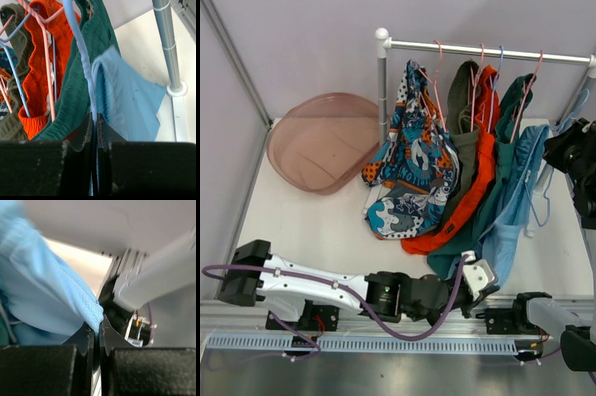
How far back from the lens is the point at [145, 53]?
Options: 7.2 inches | 3.9 inches | 13.1 inches | 24.1 inches
Answer: 24.1 inches
How much is the distance from the point at [167, 127] to the point at [18, 13]?
Options: 70.7 inches | 19.8 inches | 10.5 inches | 37.4 inches
Answer: 19.8 inches
Which is more close to camera, the point at [175, 122] or the point at [18, 13]?
Options: the point at [18, 13] | the point at [175, 122]
Answer: the point at [18, 13]
Looking at this photo, is the point at [167, 127] or the point at [16, 40] farther from where the picture was taken?
Options: the point at [167, 127] | the point at [16, 40]
Answer: the point at [167, 127]
Give me the range from the camera to the point at [183, 97].
Options: 36.6 inches | 20.0 inches | 10.9 inches
Answer: 20.0 inches
Any idea how far the point at [145, 53] is from the point at [183, 97]?
Options: 5.3 inches | 3.3 inches | 8.7 inches | 2.0 inches
Answer: 8.7 inches
How far does the camera sit from the point at [188, 57]?
Options: 44.3 inches | 10.4 inches | 21.4 inches | 5.0 inches
Answer: 21.4 inches
